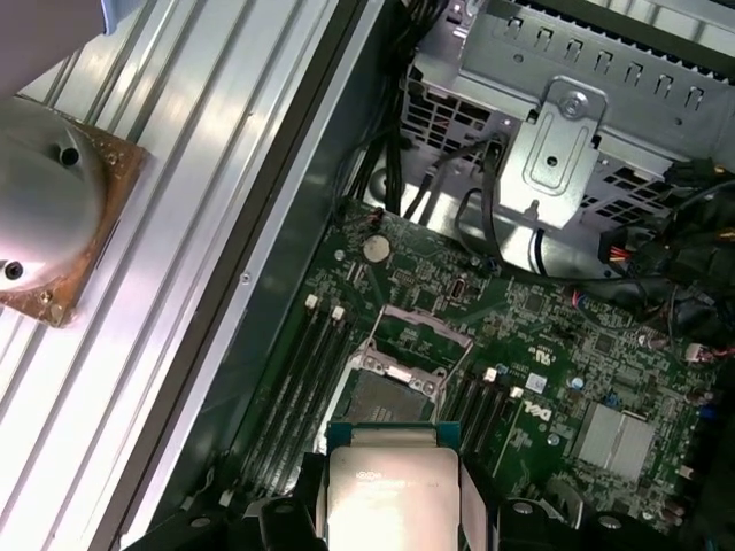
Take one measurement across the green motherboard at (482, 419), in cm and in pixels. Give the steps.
Actual size ≈ 30.5 cm
Opposite edges: (278, 337), (675, 496)
Size in the image = √((675 - 278)² + (496 - 337)²) = 428 px
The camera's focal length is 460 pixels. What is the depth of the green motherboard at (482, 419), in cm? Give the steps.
Depth = focal length · actual size / size in the image = 460 · 30.5 / 428 = 32.8 cm
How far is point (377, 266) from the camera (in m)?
0.34
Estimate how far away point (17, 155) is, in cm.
28.5
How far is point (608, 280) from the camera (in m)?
0.32
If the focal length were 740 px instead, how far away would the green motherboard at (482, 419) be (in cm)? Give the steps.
Depth = focal length · actual size / size in the image = 740 · 30.5 / 428 = 52.7 cm
